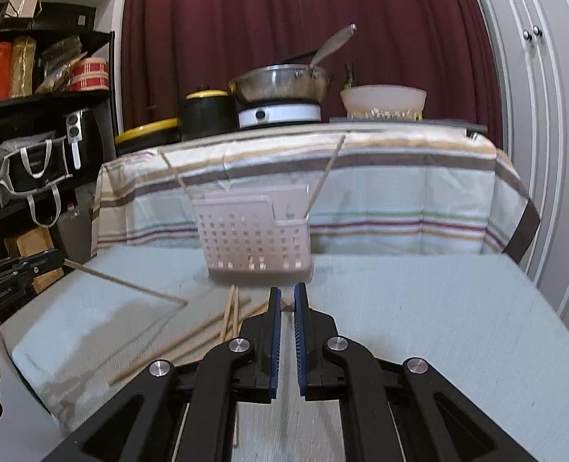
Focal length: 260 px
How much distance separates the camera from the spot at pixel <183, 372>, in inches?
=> 2.7
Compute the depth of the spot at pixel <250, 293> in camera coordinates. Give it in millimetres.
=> 401
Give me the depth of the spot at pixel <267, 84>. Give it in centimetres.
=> 60.5
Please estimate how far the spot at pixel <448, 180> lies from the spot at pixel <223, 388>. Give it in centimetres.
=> 55.3
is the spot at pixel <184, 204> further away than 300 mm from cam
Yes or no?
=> Yes.
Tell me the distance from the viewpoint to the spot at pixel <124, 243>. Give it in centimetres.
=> 79.5
